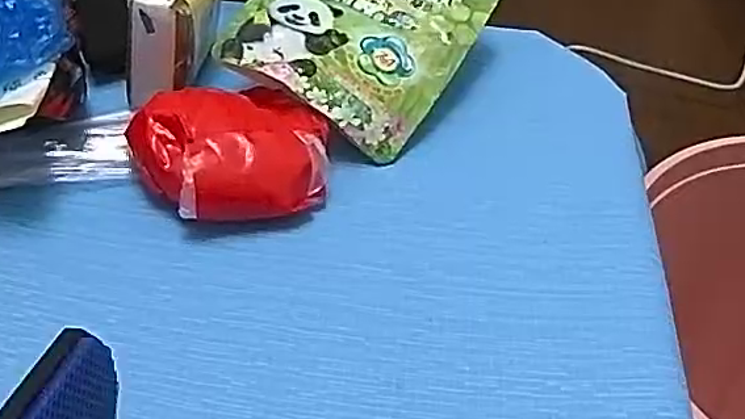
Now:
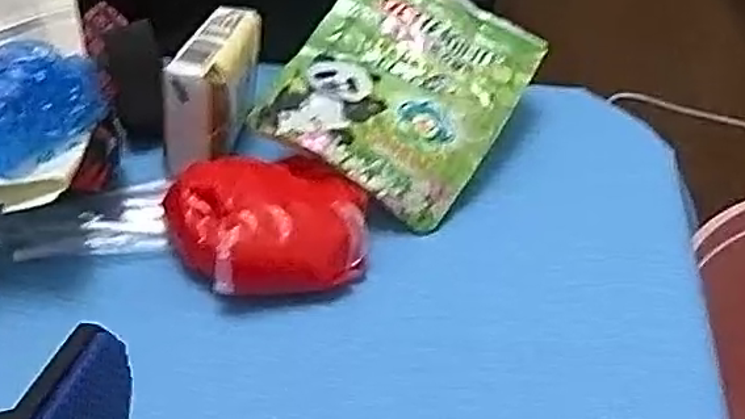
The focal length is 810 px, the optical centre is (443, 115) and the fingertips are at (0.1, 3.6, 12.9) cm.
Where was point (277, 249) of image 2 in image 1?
[240, 176]
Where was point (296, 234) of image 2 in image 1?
[258, 162]
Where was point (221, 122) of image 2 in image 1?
[185, 53]
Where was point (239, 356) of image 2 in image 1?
[202, 281]
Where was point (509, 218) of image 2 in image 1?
[466, 153]
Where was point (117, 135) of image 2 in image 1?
[82, 67]
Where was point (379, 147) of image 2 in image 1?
[339, 79]
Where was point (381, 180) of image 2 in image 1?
[342, 111]
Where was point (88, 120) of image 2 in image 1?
[54, 50]
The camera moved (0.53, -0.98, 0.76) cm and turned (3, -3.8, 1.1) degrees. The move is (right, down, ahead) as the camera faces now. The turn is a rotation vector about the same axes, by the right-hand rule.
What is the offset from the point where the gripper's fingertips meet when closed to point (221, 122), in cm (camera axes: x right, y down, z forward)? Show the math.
Same point in image 1: (185, 53)
Lens distortion: too large to triangulate
Estimated depth ≈ 34.0 cm
Right of the camera ≈ -9.6 cm
Down from the camera ≈ 0.3 cm
From the fingertips = (right, down, depth) - fingertips = (-9.6, 0.3, 34.0) - (0.1, 3.6, 12.9) = (-9.7, -3.3, 21.1) cm
Would the fingertips close on that exact spot? no
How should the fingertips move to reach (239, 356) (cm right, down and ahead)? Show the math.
Same point in image 1: (202, 281)
Lens distortion: too large to triangulate
Estimated depth ≈ 27.3 cm
Right of the camera ≈ -7.3 cm
Down from the camera ≈ 8.6 cm
From the fingertips = (right, down, depth) - fingertips = (-7.3, 8.6, 27.3) - (0.1, 3.6, 12.9) = (-7.4, 5.0, 14.4) cm
Would the fingertips close on that exact spot? no
